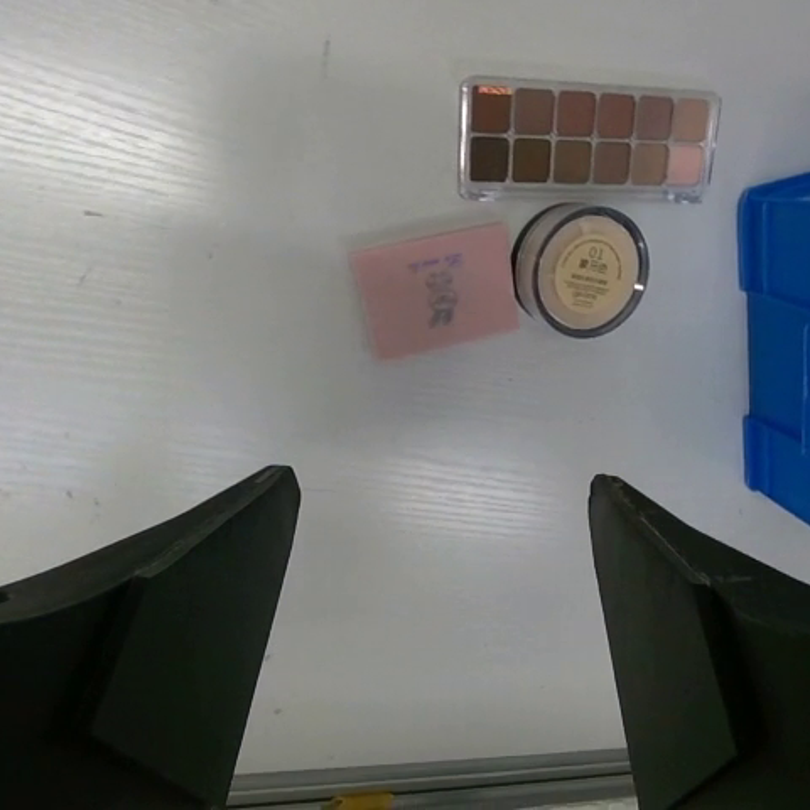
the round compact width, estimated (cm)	6.5
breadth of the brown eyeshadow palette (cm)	4.6
